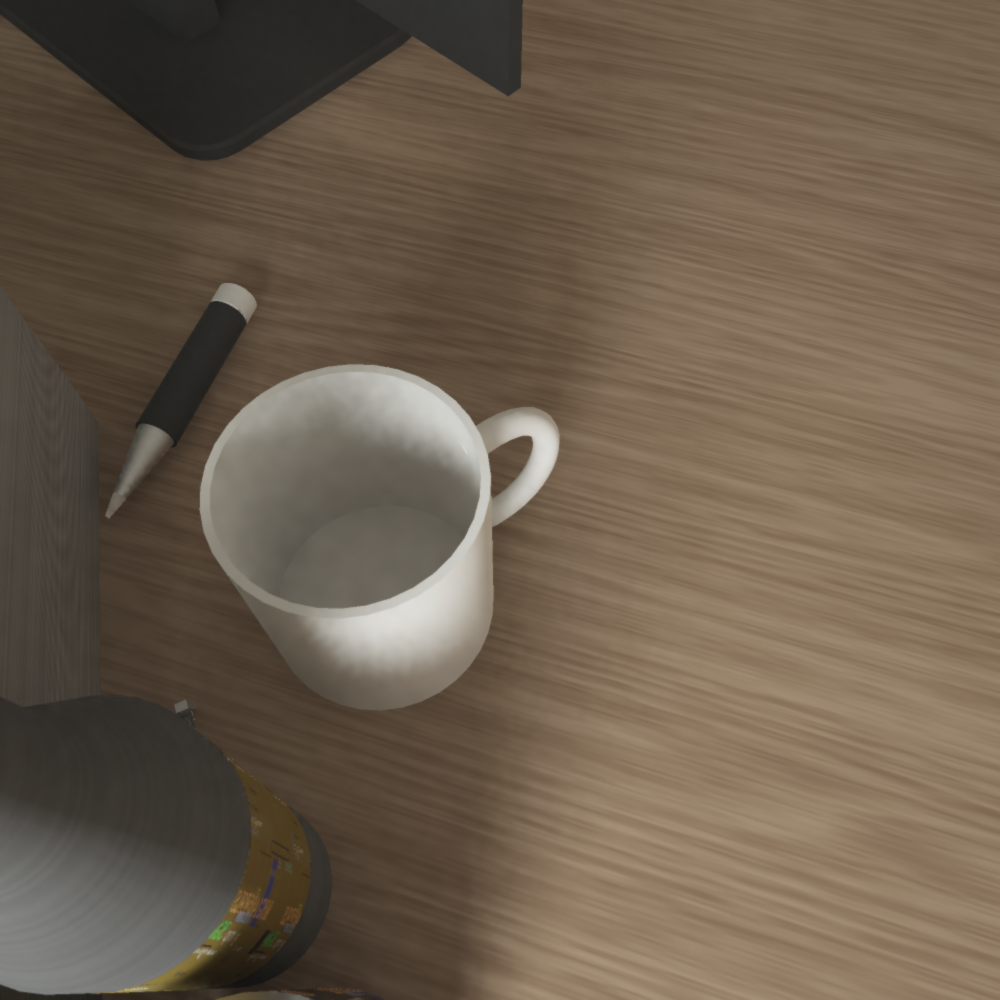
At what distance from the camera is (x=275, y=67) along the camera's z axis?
1.648 ft

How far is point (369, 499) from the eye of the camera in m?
0.373

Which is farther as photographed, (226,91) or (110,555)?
(226,91)

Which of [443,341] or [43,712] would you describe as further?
[443,341]

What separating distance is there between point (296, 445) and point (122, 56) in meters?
0.328

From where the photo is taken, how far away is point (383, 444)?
33.6 cm

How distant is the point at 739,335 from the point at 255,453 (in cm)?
23.9

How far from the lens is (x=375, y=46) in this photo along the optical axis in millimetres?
511

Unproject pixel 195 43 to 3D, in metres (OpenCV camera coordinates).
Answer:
(-0.173, -0.259, 0.512)

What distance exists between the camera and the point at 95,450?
0.393 m

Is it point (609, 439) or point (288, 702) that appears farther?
point (609, 439)

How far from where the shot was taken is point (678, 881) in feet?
1.031

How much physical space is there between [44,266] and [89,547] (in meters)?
0.170

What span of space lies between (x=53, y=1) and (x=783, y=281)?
45.1 centimetres

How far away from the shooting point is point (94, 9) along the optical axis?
20.74 inches

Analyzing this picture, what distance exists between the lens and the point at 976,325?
42.9 cm

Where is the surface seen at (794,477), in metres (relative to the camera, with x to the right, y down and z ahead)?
(0.127, -0.010, 0.390)
